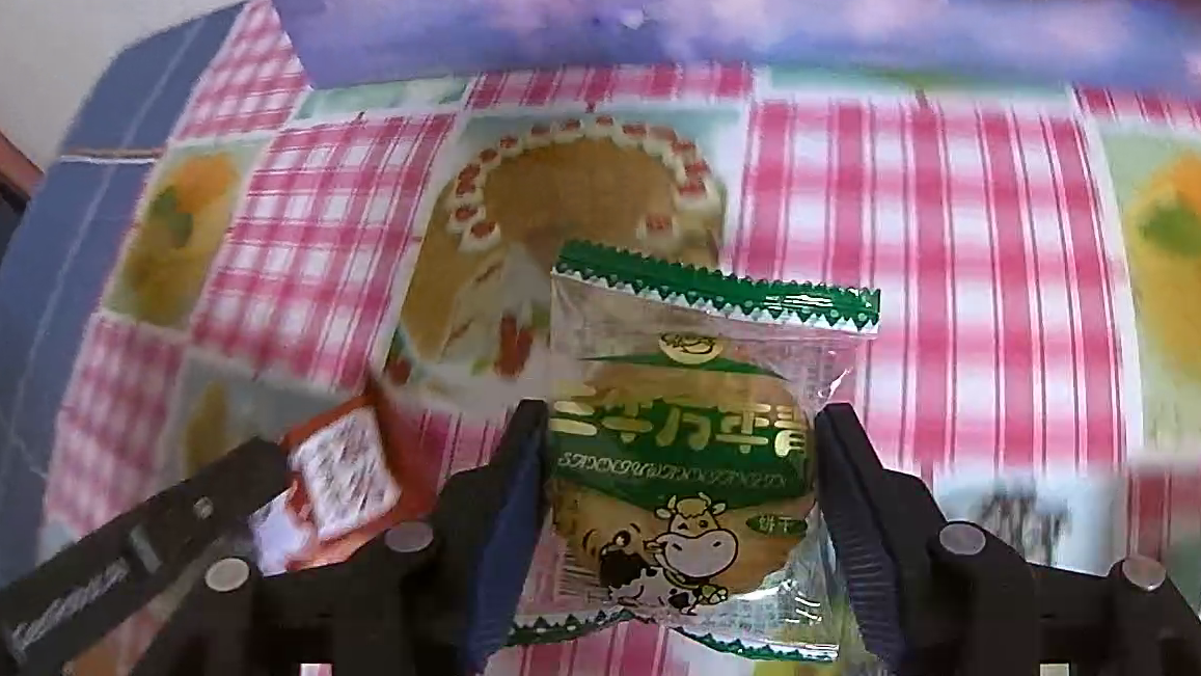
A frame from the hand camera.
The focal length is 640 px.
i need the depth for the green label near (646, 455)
9.5 centimetres

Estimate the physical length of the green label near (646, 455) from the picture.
4.1 centimetres

